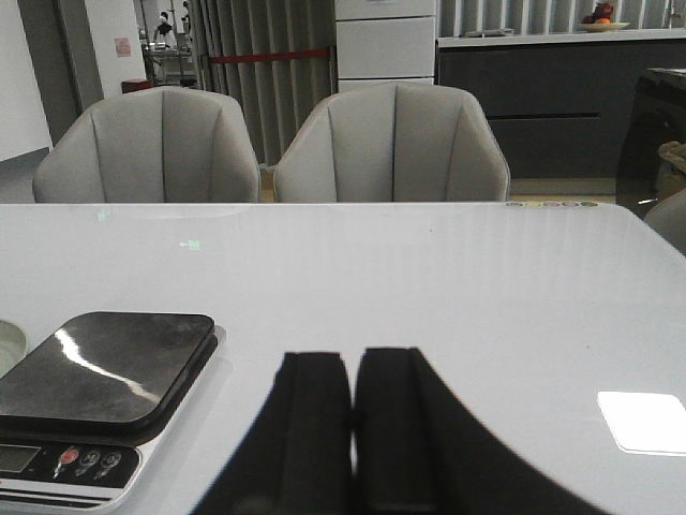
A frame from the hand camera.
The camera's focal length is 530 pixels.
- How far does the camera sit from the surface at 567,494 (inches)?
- 2.9 in
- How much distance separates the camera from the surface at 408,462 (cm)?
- 8.8 cm
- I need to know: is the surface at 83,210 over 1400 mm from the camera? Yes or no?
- no
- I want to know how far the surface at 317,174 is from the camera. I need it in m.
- 1.144 m
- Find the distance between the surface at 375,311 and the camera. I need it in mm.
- 548 mm
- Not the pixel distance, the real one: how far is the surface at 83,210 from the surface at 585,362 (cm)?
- 81.2 cm
